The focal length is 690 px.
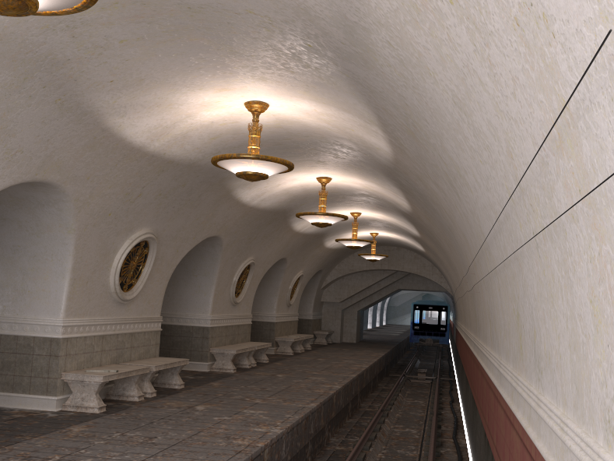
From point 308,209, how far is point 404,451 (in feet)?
20.0

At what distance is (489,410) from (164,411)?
471 centimetres

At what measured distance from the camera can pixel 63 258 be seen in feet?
30.8

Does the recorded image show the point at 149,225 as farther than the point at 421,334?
No

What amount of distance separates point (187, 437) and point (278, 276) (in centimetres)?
1298

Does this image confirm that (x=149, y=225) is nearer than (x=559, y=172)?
No

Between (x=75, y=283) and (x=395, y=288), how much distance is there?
69.2 feet

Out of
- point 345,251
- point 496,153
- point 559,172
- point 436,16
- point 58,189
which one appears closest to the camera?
point 559,172

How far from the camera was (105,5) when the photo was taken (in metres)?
5.78

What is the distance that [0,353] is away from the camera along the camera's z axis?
31.3ft

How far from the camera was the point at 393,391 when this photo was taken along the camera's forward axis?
20318 millimetres

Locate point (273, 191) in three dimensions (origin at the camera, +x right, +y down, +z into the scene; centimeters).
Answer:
(-66, -76, 1374)

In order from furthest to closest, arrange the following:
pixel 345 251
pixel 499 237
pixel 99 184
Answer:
1. pixel 345 251
2. pixel 99 184
3. pixel 499 237

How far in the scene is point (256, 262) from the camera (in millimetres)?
17528

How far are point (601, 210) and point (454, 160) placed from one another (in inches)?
136

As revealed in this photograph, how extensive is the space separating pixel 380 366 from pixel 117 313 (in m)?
12.8

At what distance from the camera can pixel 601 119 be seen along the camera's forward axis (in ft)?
5.33

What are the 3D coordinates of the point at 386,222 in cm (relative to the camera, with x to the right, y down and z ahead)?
(220, -22, 1901)

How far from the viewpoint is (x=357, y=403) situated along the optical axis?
1754 centimetres

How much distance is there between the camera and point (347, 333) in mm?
29616

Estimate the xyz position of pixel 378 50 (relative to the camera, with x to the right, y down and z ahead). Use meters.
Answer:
(0.49, -1.23, 4.74)

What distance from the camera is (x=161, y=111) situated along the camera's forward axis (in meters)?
8.29

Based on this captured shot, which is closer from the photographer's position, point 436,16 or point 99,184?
point 436,16
